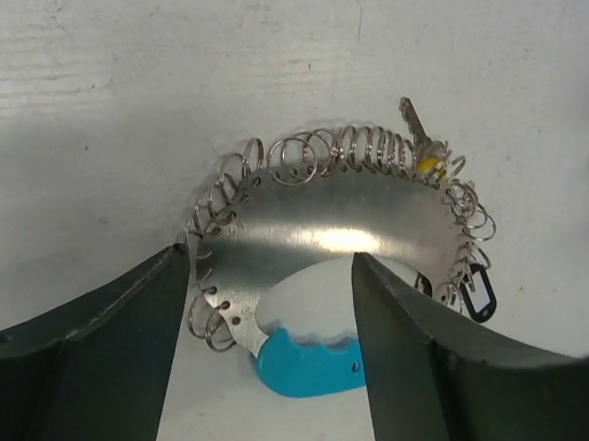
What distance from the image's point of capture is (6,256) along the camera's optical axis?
0.16m

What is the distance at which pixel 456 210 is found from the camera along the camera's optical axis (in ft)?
0.91

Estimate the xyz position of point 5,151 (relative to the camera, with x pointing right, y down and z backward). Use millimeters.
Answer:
(-101, -24, -153)

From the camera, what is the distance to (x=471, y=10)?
0.852 feet

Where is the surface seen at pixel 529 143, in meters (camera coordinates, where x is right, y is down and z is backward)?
(0.162, -0.053, -0.311)

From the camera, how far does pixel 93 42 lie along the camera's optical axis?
0.529ft

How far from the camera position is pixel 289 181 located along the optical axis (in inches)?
8.33

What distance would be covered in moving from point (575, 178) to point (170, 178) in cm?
31.6

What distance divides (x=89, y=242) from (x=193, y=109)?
2.65 inches

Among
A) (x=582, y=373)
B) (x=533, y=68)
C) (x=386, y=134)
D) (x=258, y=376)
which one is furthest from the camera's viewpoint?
(x=533, y=68)

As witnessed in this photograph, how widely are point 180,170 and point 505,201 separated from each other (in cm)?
22.6

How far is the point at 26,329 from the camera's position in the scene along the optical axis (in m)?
0.08

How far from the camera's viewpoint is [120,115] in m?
0.17

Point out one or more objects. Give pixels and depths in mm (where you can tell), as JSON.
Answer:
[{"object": "black tag", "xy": [477, 302], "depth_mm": 307}, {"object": "yellow-headed key", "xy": [429, 164], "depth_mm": 258}, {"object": "band", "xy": [331, 228]}]

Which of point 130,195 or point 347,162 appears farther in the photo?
point 347,162

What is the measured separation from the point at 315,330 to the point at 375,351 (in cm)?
13.4

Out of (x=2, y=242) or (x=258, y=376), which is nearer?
(x=2, y=242)

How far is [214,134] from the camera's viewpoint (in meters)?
0.19
